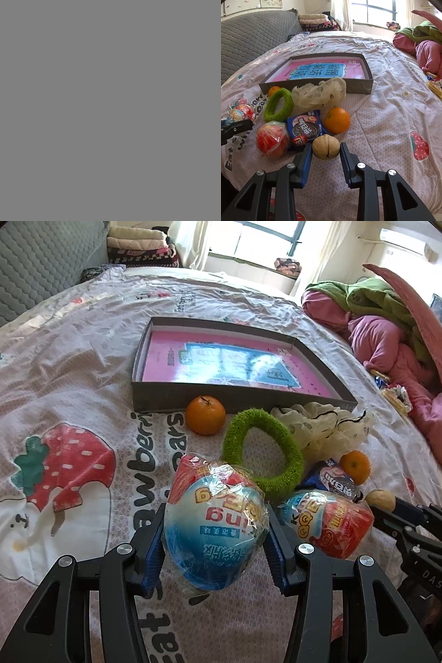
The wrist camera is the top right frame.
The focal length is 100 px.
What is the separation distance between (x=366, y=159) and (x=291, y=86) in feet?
0.72

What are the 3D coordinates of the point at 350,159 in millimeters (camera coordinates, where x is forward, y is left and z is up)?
(79, -16, -41)

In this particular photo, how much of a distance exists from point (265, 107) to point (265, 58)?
535 millimetres

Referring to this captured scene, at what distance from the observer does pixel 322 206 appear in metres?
0.09

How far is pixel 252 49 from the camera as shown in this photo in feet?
2.02

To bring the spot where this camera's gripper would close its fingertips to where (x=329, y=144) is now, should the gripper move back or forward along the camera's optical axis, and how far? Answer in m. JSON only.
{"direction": "back", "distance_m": 0.023}

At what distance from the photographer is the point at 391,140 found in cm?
14.3

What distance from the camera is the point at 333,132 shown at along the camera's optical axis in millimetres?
156

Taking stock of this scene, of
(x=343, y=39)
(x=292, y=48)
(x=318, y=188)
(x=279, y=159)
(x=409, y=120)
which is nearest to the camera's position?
(x=318, y=188)

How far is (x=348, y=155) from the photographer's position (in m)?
0.09

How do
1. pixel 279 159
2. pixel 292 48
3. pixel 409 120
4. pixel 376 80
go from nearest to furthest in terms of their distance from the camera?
pixel 279 159
pixel 409 120
pixel 376 80
pixel 292 48

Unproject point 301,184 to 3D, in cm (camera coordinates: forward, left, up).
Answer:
(5.6, 2.0, -4.9)

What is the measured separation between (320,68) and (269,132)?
0.915 feet

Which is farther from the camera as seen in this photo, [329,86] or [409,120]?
[409,120]

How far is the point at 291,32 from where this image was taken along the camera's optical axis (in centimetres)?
112.0

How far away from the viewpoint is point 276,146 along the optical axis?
3.96 inches

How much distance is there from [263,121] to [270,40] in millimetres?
1141

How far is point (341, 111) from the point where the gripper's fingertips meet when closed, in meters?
0.06

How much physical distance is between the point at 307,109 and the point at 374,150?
0.405 feet

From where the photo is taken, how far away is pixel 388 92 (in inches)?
9.03

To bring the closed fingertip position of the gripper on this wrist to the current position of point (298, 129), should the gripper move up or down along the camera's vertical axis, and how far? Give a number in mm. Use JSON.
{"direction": "up", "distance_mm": 19}

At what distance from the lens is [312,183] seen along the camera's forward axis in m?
0.11

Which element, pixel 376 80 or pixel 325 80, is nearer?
pixel 325 80

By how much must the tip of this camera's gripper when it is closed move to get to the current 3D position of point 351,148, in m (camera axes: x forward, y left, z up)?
(0.017, -0.035, -0.008)

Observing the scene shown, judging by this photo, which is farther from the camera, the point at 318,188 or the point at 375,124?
the point at 375,124

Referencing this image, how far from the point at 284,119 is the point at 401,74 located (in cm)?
39.9

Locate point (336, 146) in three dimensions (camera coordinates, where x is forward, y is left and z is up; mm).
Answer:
(103, -5, -37)
